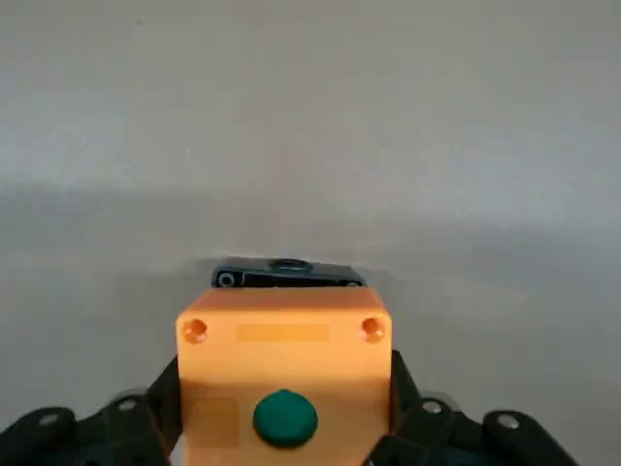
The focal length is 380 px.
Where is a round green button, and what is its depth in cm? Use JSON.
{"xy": [285, 421], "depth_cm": 12.3}
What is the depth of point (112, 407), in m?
0.100
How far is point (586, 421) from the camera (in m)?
0.214
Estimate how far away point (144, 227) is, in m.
0.190
